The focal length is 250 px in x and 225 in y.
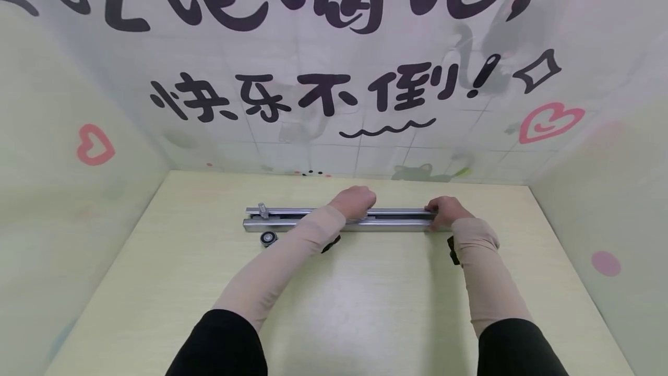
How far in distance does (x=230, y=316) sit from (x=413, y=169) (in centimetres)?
53.5

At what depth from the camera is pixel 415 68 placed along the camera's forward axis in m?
0.42

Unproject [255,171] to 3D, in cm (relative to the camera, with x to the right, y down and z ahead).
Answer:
(-23.7, -4.3, 67.8)

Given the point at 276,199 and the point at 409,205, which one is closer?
the point at 276,199

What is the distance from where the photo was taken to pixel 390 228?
0.59m

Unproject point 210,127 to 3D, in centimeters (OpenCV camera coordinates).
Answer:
(-28.3, -13.8, 53.2)

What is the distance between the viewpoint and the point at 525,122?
1.721ft

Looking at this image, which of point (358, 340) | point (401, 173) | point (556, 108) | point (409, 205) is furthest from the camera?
point (409, 205)

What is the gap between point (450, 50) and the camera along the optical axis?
39.8cm

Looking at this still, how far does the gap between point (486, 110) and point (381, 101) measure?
21.3 centimetres

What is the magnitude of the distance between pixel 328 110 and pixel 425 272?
1.393 feet

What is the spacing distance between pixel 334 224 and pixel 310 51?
1.005 ft

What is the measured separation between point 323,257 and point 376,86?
0.39 metres

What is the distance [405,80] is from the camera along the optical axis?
43.3cm

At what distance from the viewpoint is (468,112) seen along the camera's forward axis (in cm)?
50.1

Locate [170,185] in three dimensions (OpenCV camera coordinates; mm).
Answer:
(-453, -3, 654)

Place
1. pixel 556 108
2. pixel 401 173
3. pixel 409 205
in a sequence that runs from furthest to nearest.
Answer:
pixel 409 205, pixel 401 173, pixel 556 108

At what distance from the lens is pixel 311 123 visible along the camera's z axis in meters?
0.52

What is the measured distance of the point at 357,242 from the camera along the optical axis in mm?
570

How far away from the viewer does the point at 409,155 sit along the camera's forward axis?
2.009 feet

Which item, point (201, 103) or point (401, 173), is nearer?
point (201, 103)

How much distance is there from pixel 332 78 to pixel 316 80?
0.03 m
